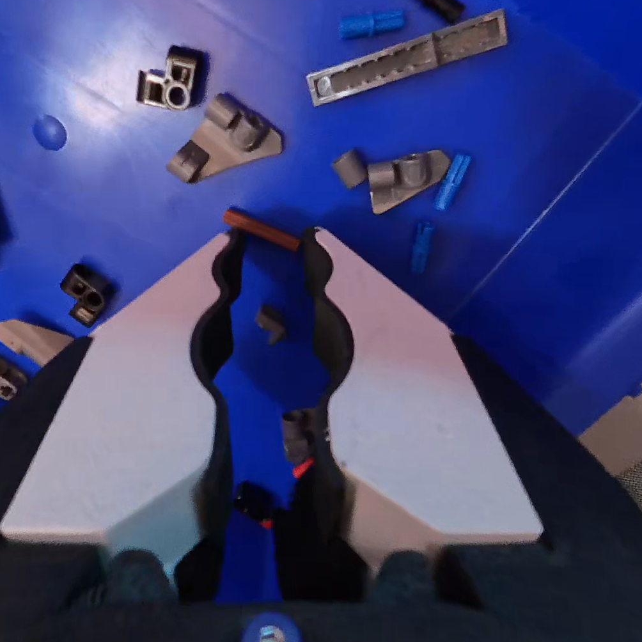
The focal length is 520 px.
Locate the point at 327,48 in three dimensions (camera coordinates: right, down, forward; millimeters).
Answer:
(1, -71, 128)

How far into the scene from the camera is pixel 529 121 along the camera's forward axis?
5.34 inches

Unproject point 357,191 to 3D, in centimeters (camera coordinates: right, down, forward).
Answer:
(0.9, -3.8, 14.5)

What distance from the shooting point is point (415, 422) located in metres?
0.080

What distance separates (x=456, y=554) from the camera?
0.065 m

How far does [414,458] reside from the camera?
7.5cm

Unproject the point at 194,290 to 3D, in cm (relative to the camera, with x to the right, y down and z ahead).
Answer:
(-2.7, -0.7, 10.4)

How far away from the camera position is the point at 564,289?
0.126m

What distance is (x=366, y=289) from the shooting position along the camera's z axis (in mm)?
108

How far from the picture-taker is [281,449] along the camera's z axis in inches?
7.36

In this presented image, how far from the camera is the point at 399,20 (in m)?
0.121

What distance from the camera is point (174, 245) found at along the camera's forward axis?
153 mm
